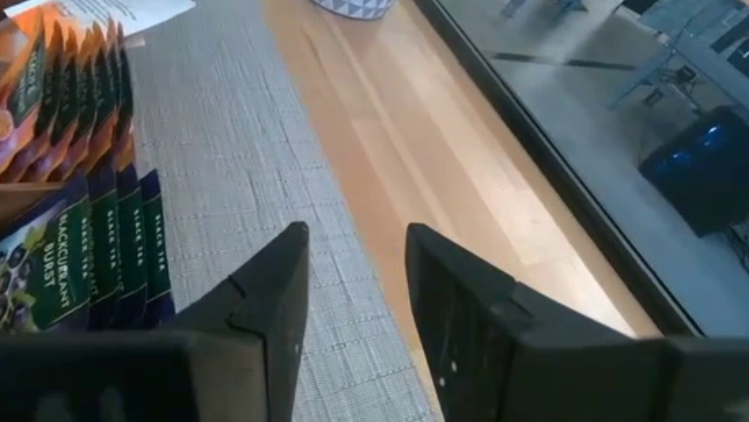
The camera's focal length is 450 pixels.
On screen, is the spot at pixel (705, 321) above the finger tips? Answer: No.
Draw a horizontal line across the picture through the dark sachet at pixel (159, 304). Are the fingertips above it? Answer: Yes.
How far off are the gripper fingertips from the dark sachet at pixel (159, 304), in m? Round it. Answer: Looks like 0.09m.
